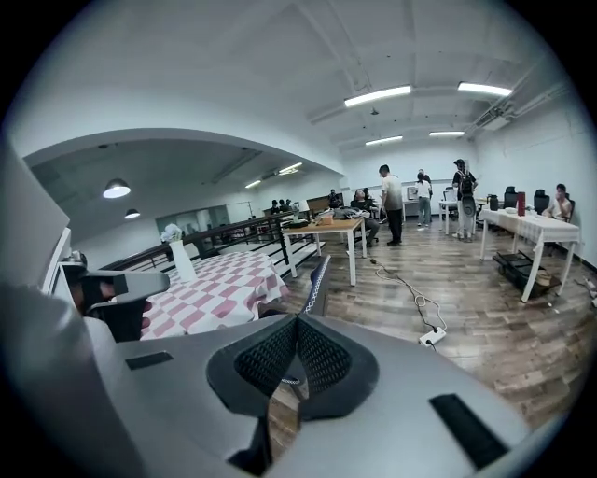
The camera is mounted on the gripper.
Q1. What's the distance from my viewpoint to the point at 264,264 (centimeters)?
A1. The camera is 75.6 centimeters from the point at 264,264.

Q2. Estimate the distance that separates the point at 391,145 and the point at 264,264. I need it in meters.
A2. 6.232 meters

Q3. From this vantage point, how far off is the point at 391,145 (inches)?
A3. I'd estimate 160.3 inches.

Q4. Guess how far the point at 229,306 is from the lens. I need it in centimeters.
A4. Close to 42.2 centimeters.

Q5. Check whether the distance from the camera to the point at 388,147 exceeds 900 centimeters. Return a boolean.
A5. False

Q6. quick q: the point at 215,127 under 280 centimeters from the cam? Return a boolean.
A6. True

